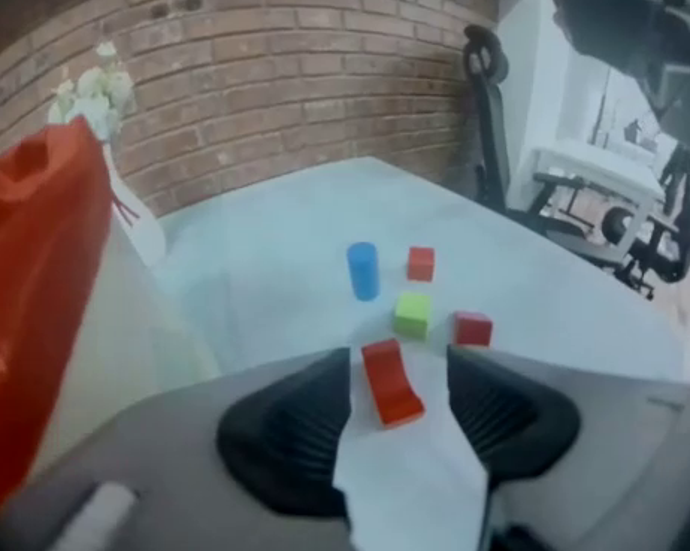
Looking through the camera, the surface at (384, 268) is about 28.4 centimetres away.
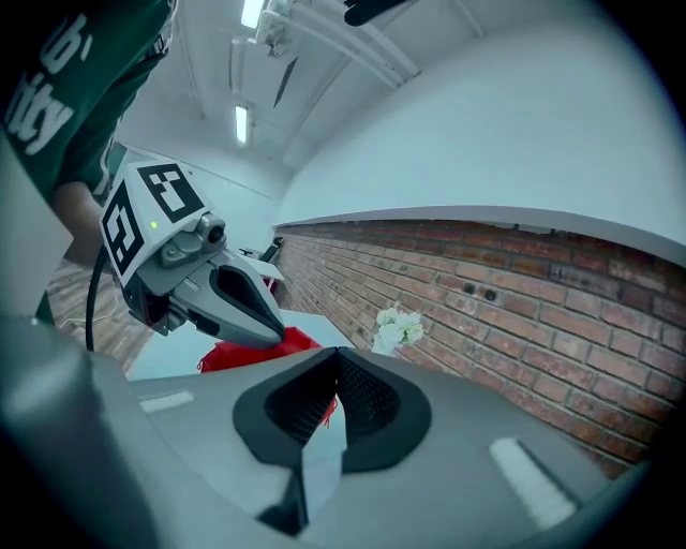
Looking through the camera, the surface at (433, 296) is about 55.5 centimetres away.
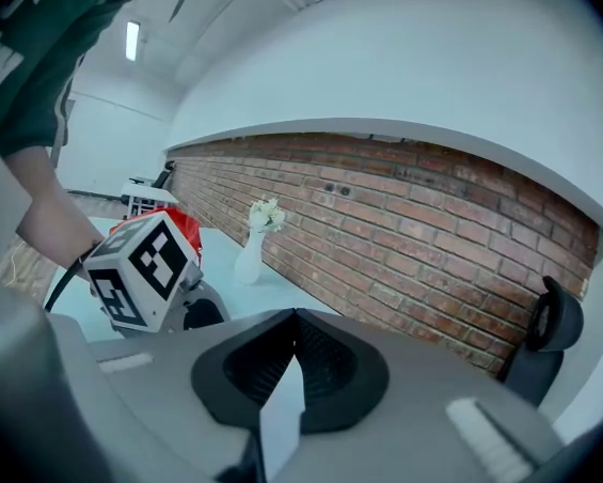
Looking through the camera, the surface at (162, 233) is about 11.3 centimetres away.
